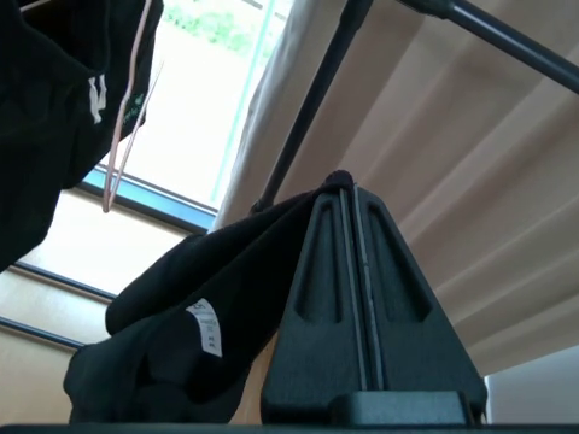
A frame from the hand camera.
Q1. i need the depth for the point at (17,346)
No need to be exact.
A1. 103 centimeters

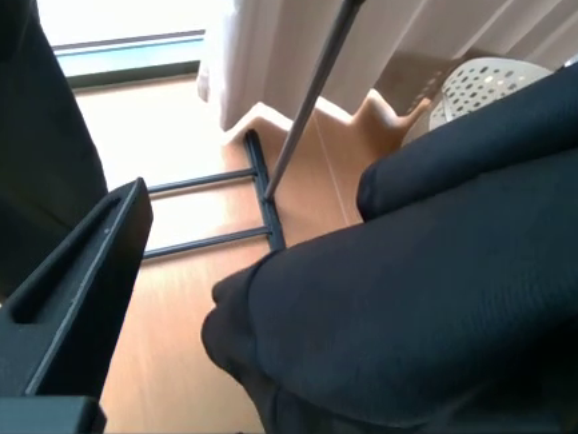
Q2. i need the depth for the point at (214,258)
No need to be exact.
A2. 106 centimeters

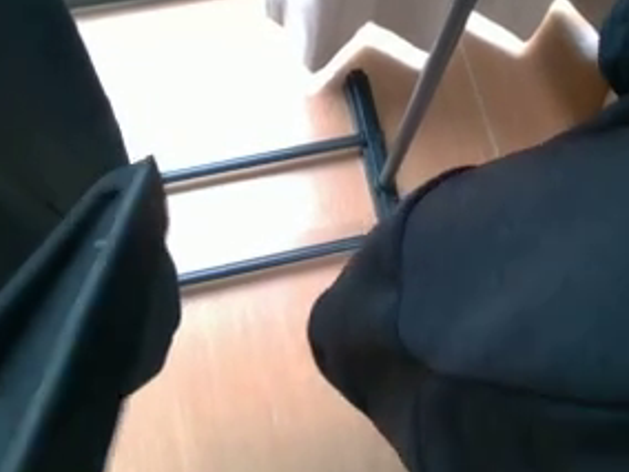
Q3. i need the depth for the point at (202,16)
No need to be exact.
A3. 118 centimeters

